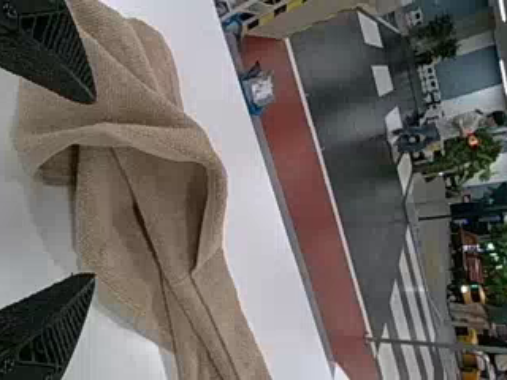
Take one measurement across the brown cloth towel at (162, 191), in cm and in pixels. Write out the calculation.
Physical size ≈ 11.7 cm
Edge pixels: (74, 233), (222, 164)
Size in pixels = √((222 − 74)² + (233 − 164)²) = 163 px
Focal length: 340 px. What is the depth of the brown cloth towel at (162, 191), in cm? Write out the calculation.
Distance = focal length × physical size ÷ size in pixels = 340 × 11.7 ÷ 163 = 24.4 cm
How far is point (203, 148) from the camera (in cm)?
24.2
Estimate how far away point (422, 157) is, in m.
7.733
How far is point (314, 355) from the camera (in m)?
0.526
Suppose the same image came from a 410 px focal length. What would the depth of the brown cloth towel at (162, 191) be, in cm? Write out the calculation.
Distance = focal length × physical size ÷ size in pixels = 410 × 11.7 ÷ 163 = 29.4 cm
